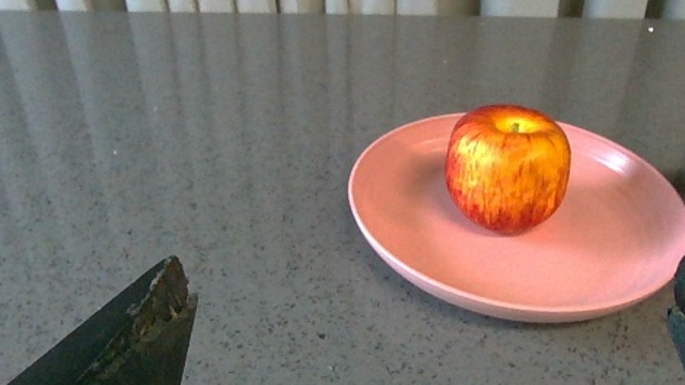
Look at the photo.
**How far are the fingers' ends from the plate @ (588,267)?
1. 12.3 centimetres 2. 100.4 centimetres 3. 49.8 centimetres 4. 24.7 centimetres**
4

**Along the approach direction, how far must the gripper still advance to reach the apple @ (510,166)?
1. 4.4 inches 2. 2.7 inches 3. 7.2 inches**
3

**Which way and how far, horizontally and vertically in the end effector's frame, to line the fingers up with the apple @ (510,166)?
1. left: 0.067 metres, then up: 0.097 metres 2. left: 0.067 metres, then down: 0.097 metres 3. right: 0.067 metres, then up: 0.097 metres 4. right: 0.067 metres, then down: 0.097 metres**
4

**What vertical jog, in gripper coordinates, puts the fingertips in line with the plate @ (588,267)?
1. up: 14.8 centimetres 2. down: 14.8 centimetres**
2

